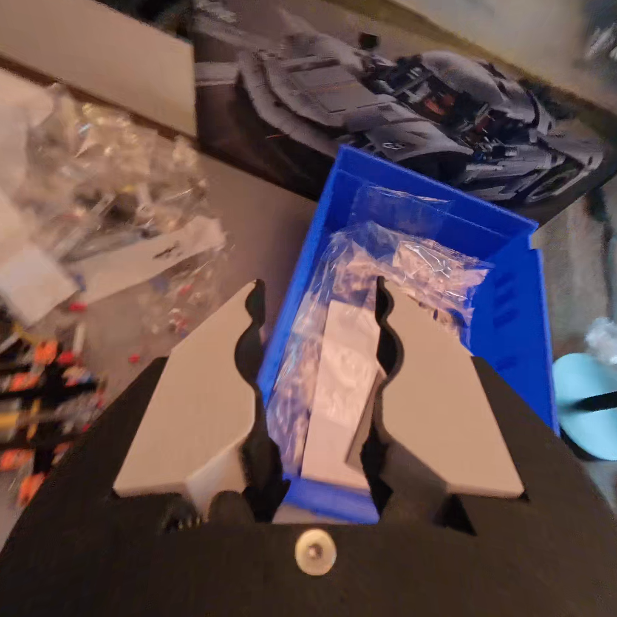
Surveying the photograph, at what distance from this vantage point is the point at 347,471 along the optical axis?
280 millimetres

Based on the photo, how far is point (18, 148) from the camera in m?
0.317

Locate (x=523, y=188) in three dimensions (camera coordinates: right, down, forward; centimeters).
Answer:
(20.5, -11.3, 31.9)

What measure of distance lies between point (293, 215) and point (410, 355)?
0.337m

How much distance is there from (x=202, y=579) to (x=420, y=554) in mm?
31

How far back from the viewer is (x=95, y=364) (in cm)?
28.3

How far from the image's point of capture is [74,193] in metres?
0.317

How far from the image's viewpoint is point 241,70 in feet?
1.049

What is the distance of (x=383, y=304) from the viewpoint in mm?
122

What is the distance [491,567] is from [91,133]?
1.363 ft

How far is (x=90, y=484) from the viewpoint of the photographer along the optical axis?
0.205 ft

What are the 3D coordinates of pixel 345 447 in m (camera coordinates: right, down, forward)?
(0.033, 0.119, 0.287)

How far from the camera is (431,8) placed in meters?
0.238

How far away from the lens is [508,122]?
0.277 metres

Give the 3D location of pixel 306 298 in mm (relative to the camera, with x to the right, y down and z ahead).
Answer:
(0, -9, 342)

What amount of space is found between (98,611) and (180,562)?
1.0 cm
